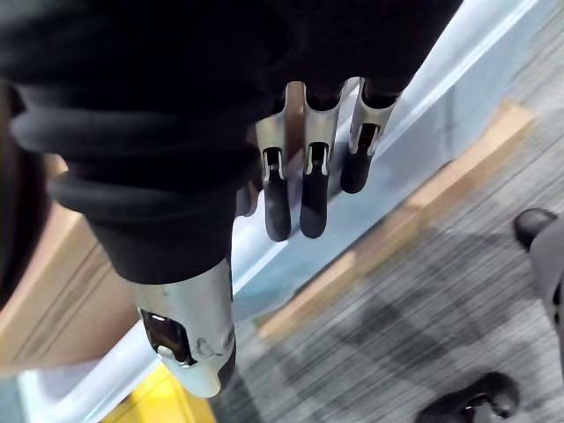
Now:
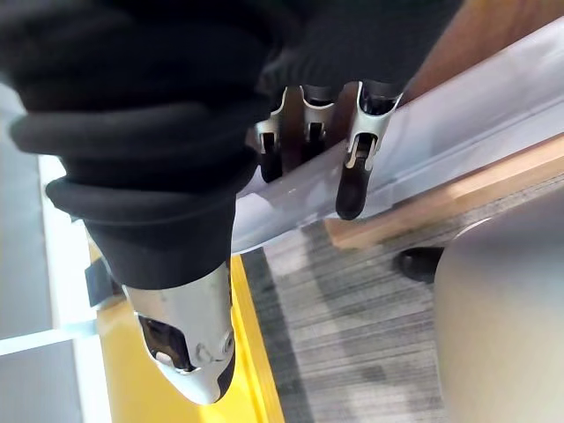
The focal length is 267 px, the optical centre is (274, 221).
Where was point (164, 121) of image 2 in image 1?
on the gripper
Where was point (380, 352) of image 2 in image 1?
out of view
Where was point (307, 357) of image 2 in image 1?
out of view
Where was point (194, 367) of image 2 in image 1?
on the gripper
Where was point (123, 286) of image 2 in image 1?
on the gripper
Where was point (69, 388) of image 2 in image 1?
out of view
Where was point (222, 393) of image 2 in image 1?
on the gripper
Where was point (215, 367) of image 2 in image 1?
on the gripper
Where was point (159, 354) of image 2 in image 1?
on the gripper
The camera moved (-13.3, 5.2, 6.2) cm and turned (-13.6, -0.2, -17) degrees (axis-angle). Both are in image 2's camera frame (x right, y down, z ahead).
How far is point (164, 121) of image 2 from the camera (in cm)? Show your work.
Match in image 1: it moves with the camera, so can't triangulate
Depth by eye ≈ 4.2 cm
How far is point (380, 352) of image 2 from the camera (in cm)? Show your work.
Match in image 1: out of view, so can't triangulate
Depth by eye ≈ 55.7 cm
